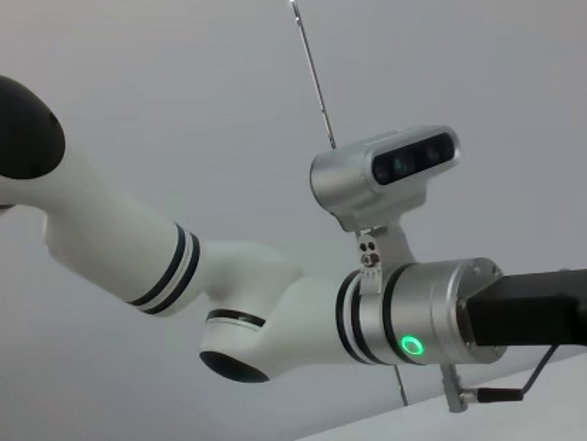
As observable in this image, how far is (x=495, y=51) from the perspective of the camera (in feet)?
2.767

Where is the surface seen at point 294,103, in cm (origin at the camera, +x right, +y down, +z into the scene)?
(0.1, -11.2, 83.2)

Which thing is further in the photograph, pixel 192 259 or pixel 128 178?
pixel 128 178

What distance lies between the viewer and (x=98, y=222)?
51.6cm

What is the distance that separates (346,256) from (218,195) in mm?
138

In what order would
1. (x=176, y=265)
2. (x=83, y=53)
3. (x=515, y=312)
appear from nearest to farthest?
(x=515, y=312), (x=176, y=265), (x=83, y=53)

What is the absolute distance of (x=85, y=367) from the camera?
0.835 m

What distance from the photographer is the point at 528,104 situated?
0.848 metres

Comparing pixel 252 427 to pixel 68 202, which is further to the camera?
pixel 252 427

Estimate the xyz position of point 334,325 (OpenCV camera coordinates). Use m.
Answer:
(0.027, 0.068, 0.553)

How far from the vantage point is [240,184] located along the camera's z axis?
0.832m

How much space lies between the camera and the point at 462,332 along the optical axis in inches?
19.49

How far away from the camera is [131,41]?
0.819 m

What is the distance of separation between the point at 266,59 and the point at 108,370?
33.7cm

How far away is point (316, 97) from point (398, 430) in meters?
0.324

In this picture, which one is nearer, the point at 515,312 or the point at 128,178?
the point at 515,312

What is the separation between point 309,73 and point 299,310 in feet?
1.067

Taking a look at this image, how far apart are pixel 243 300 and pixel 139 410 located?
11.79 inches

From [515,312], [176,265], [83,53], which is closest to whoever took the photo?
[515,312]

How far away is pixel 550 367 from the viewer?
850 mm

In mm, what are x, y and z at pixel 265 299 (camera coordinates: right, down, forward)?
(-20, 55, 597)

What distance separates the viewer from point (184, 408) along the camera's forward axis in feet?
2.768

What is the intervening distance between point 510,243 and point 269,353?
359mm
